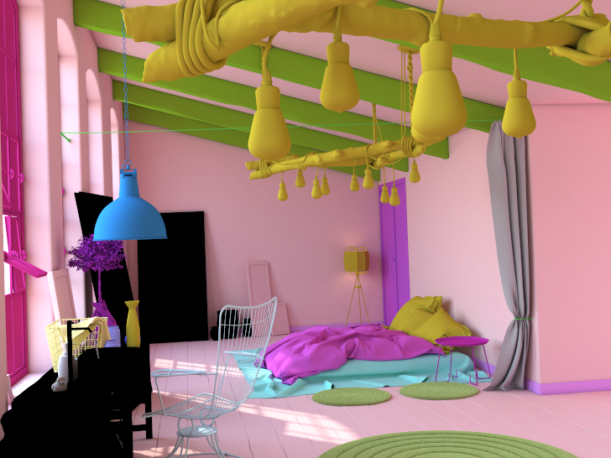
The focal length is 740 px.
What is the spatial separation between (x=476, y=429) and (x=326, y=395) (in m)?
1.86

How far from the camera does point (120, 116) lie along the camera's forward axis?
40.0 ft

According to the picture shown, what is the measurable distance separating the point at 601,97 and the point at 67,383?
4.53 metres

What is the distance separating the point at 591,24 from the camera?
2283mm

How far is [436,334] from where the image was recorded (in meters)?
9.14

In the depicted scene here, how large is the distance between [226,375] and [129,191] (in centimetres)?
446

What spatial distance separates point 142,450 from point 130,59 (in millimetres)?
5148

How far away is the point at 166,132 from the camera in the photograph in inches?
509

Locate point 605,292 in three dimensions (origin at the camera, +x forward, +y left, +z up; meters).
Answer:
(7.65, -3.06, -0.65)

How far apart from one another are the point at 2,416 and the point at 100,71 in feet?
21.1

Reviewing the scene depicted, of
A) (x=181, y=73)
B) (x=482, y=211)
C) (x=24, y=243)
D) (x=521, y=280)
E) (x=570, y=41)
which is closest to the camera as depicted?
(x=181, y=73)

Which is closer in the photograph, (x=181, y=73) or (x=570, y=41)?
(x=181, y=73)

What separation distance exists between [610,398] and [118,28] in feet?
19.7

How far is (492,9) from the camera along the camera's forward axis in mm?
5381

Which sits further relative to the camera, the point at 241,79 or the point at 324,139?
the point at 324,139

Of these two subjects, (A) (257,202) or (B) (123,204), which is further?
(A) (257,202)

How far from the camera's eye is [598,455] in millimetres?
5450

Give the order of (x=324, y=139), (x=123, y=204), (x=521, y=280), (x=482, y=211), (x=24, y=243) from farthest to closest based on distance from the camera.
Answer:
(x=324, y=139), (x=482, y=211), (x=521, y=280), (x=24, y=243), (x=123, y=204)

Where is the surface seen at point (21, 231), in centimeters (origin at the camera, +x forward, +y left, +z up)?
(560, 215, -2)

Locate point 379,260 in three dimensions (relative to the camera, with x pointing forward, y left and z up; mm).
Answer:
(13484, -1341, -568)

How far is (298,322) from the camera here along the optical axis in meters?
13.2

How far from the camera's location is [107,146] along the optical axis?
33.0 feet

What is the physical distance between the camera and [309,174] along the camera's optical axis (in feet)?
43.7
